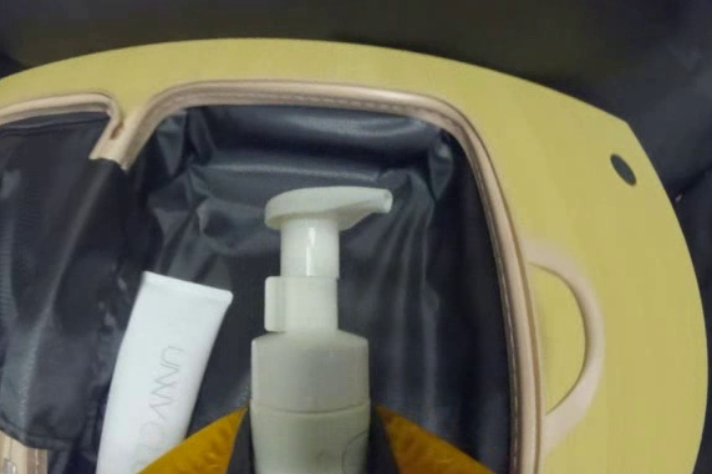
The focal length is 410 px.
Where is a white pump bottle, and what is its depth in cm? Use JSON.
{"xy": [310, 402], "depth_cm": 11.4}
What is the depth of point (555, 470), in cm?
20.4
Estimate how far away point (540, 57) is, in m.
0.462
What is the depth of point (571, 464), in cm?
20.5
